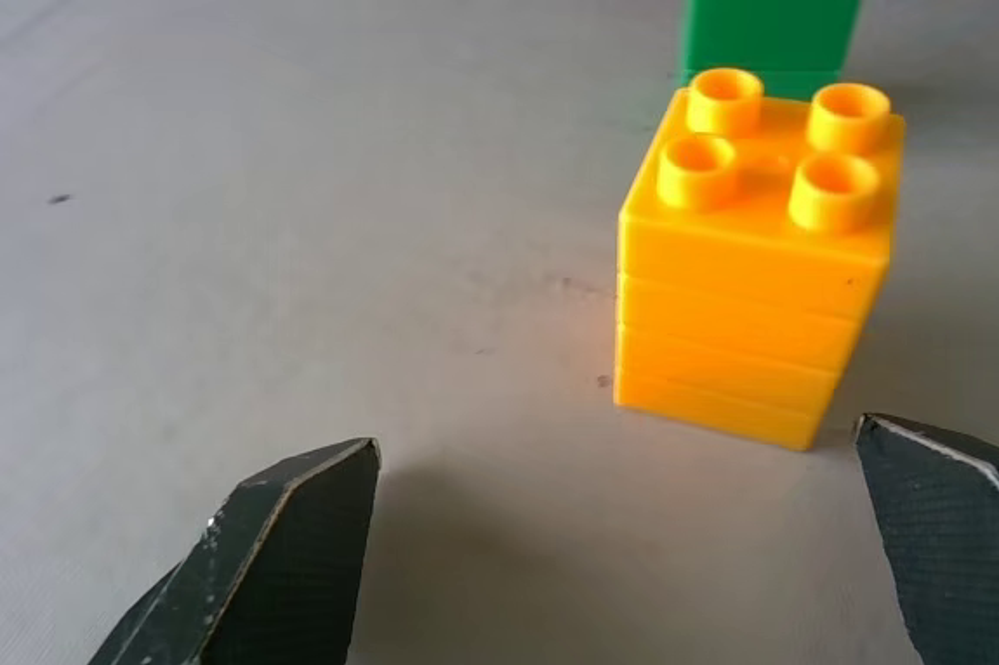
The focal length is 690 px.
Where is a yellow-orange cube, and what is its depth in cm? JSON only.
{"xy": [763, 252], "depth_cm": 8.2}
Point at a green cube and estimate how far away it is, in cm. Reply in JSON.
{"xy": [770, 39], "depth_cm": 13.8}
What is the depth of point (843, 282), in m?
0.081
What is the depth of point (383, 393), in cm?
11.5
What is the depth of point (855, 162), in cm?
8.4
